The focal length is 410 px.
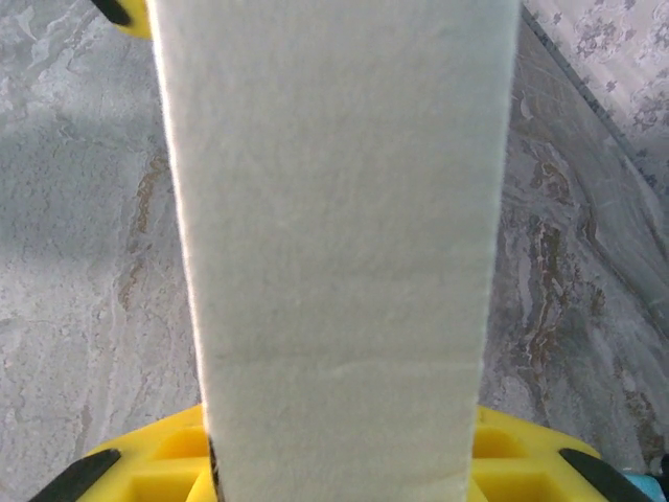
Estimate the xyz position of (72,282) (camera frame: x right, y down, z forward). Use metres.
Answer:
(-0.166, 0.020, 0.254)

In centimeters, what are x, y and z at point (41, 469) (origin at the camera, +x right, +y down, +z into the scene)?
(-15.6, 11.5, 21.4)

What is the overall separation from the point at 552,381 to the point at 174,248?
304 millimetres

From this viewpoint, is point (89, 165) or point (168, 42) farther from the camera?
point (89, 165)

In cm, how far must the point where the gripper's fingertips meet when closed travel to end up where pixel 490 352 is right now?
25.5

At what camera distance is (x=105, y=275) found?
26.1cm

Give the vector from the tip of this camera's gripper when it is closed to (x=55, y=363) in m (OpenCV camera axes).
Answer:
(-0.164, 0.030, 0.141)

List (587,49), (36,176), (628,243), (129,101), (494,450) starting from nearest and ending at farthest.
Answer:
(494,450) < (36,176) < (129,101) < (628,243) < (587,49)

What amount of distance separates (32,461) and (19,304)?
0.089 metres

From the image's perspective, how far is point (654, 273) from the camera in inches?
15.80

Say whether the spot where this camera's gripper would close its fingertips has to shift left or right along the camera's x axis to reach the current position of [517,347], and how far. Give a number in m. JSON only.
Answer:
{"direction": "right", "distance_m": 0.144}

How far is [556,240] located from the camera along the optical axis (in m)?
0.383

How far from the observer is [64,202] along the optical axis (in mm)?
273

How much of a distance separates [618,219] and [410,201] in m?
0.472

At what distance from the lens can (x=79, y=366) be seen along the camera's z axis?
237mm

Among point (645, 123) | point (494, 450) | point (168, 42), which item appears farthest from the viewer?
point (645, 123)

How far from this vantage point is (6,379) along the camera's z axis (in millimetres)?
225

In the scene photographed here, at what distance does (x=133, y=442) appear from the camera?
0.067m

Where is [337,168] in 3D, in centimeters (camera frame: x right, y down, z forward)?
(0.0, -0.9, 4.3)

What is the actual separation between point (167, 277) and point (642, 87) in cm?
54.5

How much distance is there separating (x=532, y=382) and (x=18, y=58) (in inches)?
18.35

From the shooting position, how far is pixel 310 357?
4.8 cm

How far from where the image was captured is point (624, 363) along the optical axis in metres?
0.346

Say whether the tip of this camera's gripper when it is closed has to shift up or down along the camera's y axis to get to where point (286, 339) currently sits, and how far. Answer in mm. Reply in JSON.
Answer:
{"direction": "up", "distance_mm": 25}

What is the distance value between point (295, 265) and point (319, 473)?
27 millimetres

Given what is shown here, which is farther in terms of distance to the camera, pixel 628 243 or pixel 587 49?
pixel 587 49

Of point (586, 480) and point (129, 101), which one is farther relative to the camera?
point (129, 101)
